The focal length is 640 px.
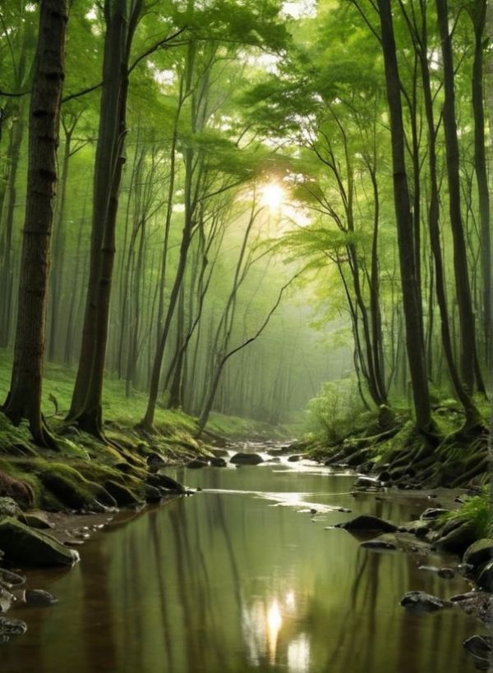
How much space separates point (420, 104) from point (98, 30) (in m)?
8.38

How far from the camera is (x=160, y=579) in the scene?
15.0 ft

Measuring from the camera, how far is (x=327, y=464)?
54.5ft

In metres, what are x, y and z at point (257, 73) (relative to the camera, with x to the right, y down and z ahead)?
(0.37, -8.83, 21.44)

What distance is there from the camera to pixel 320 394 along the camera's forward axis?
23422 millimetres

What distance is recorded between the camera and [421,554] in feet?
18.3

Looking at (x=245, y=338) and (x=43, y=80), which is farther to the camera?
(x=245, y=338)

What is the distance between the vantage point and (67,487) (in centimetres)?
700

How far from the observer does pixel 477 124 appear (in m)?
14.1

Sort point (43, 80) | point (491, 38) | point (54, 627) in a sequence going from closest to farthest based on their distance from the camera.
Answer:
point (491, 38)
point (54, 627)
point (43, 80)

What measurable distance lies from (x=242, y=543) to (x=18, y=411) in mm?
3414

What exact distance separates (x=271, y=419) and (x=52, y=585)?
5018cm

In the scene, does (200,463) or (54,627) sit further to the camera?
(200,463)

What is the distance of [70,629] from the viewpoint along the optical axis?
338 cm

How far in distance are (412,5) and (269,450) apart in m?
16.5

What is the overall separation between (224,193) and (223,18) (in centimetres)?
918

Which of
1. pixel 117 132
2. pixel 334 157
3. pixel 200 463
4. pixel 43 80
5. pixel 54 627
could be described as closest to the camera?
pixel 54 627

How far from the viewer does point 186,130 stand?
663 inches

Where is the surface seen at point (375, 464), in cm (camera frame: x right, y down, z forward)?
(270, 267, 1334)

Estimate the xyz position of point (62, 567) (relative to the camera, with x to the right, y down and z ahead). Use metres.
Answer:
(-1.34, 1.68, 4.66)

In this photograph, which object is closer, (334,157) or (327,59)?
(327,59)

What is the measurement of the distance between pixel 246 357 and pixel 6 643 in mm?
45329

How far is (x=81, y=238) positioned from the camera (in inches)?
1179
